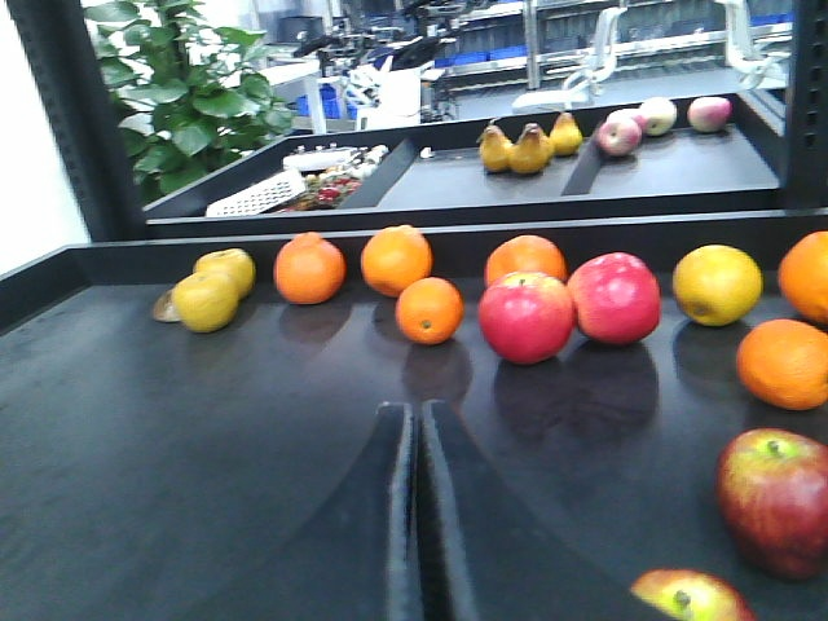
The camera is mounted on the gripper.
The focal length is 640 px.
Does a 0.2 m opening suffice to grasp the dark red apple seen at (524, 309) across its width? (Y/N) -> Y.
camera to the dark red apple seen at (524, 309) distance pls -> Approximately 0.620 m.
